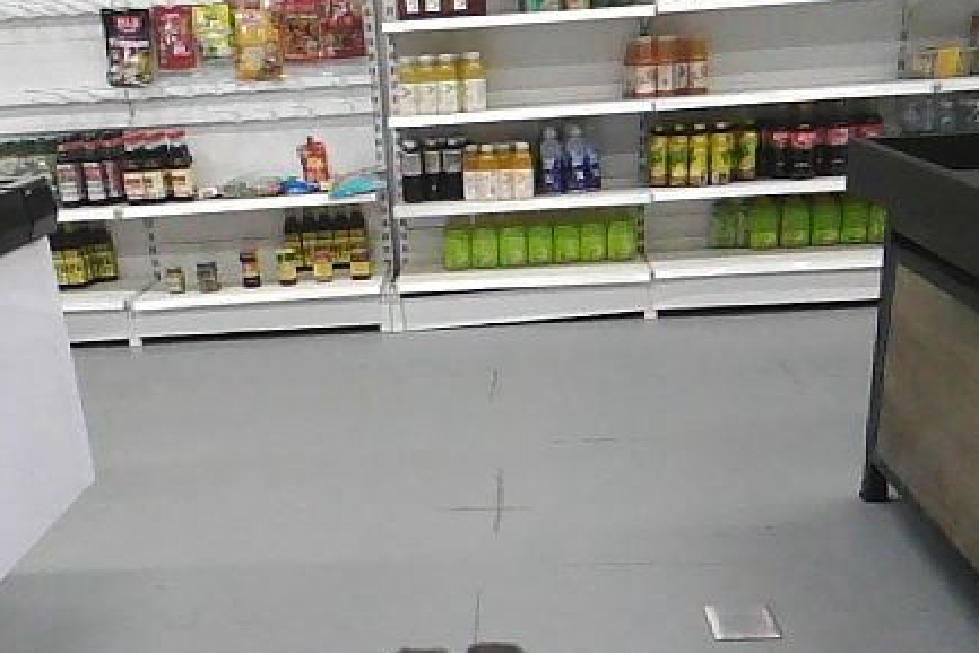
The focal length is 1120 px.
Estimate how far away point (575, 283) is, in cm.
386.7
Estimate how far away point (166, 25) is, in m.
3.99
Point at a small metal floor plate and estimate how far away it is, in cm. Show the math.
Pixel: (733, 622)
Endpoints: (709, 624), (775, 620)
Size in the image = sqrt((775 - 709)^2 + (624 - 620)^2) = 66 px
Real size ≈ 11.5 cm
Distance from the camera = focal length * real size / size in the image = 1120 * 11.5 / 66 = 195.2 cm
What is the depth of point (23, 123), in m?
4.16
